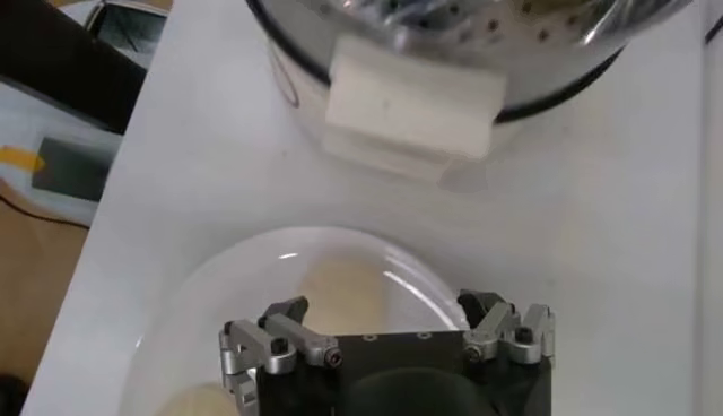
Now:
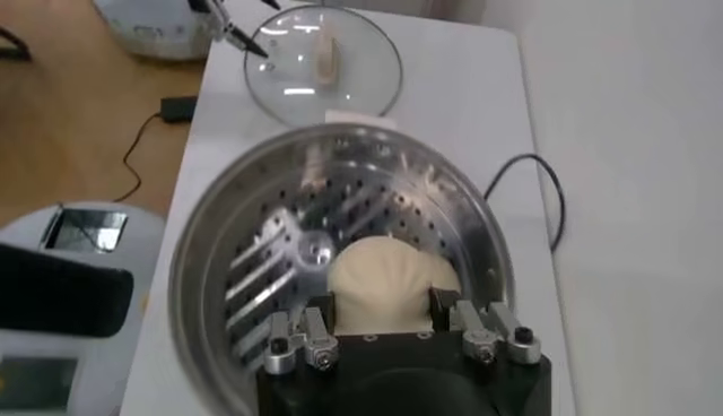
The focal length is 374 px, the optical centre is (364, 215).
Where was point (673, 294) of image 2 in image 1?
out of view
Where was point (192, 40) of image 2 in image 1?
out of view
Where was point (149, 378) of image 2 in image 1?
[172, 84]
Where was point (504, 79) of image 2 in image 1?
out of view
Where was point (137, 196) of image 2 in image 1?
hidden
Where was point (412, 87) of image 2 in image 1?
out of view
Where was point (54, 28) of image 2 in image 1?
out of view
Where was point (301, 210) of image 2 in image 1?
out of view
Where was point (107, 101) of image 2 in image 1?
out of view
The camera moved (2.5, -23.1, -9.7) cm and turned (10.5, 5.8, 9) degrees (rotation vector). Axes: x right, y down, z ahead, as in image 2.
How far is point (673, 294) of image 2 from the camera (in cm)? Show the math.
In image 1: out of view, so can't triangulate
Depth by eye ≈ 37.7 cm
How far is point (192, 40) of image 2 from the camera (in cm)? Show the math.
In image 1: out of view, so can't triangulate
Depth by eye ≈ 150.1 cm
